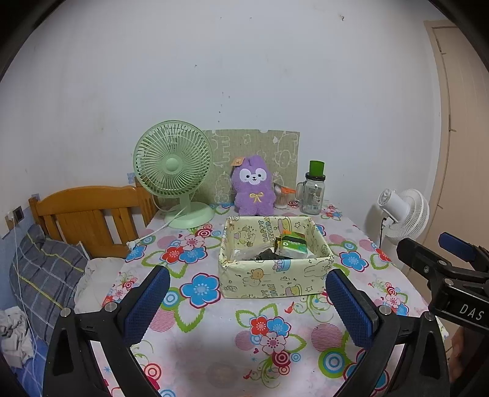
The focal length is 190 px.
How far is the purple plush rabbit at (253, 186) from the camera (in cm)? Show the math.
Real span ≈ 12.9 cm
Edge pixels: (234, 189), (272, 184)
Span in the image = √((272 − 234)² + (189 − 184)²) = 38 px
Depth = focal length × real span ÷ span in the image = 190 × 12.9 ÷ 38 = 64.5 cm
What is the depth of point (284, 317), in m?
0.289
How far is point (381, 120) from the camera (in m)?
0.632
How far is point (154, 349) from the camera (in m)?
0.217
